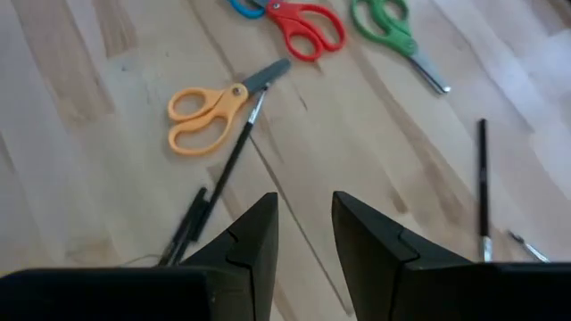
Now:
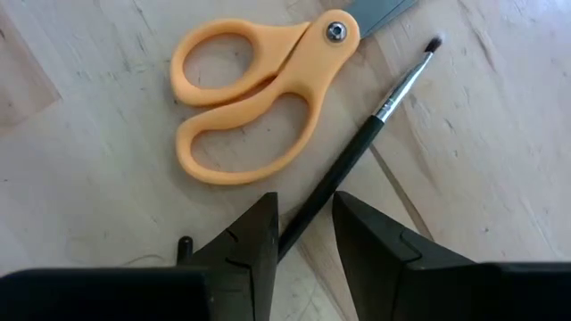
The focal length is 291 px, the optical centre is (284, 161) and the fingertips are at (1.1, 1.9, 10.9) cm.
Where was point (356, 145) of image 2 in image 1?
[243, 136]
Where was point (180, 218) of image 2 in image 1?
[167, 171]
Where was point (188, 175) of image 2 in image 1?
[173, 151]
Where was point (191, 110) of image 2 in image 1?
[175, 122]
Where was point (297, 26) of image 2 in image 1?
[221, 89]
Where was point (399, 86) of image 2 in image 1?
[255, 107]
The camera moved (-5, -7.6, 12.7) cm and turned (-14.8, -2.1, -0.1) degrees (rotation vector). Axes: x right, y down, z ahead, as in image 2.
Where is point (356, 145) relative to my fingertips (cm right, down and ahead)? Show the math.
Same point in image 1: (243, 136)
Lens distortion: small
Corrected for the turn = (243, 136) rotated by (14.8, 2.1, 0.1) degrees = (252, 57)
Shift in x = 252 - 356 = -104 px
Pixels from centre = 252 - 284 = -32 px
Depth = (focal length * move right - pixels from centre * move ahead) / shift = (291 * (-5) - (-32) * 12.7) / (-104) = (-1455 - (-406.4)) / (-104) = -1048.6 / (-104) = 10.1 cm
Right of the camera = (x - centre x) * depth / focal length = (356 - 284) * 10.1 / 291 = 2.5 cm
Down from the camera = (y - centre y) * depth / focal length = (145 - 161) * 10.1 / 291 = -0.6 cm
Offset = (right, down, depth) - fingertips = (2.5, -0.6, 10.1) - (1.1, 1.9, 10.9) = (1.4, -2.5, -0.8) cm
Between the fingers? no
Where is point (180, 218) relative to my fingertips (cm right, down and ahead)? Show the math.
Same point in image 1: (167, 171)
Lens distortion: small
Corrected for the turn = (167, 171) rotated by (14.8, 2.1, 0.1) degrees = (177, 95)
Shift in y = 95 - 218 = -123 px
Pixels from centre = 95 - 161 = -66 px
Depth = (focal length * move down - pixels from centre * move ahead) / shift = (291 * (-7.6) - (-66) * 12.7) / (-123) = (-2211.6 - (-838.2)) / (-123) = -1373.4 / (-123) = 11.2 cm
Right of the camera = (x - centre x) * depth / focal length = (180 - 284) * 11.2 / 291 = -4.0 cm
Down from the camera = (y - centre y) * depth / focal length = (218 - 161) * 11.2 / 291 = 2.2 cm
Offset = (right, down, depth) - fingertips = (-4.0, 2.2, 11.2) - (1.1, 1.9, 10.9) = (-5.1, 0.3, 0.3) cm
Between the fingers? no
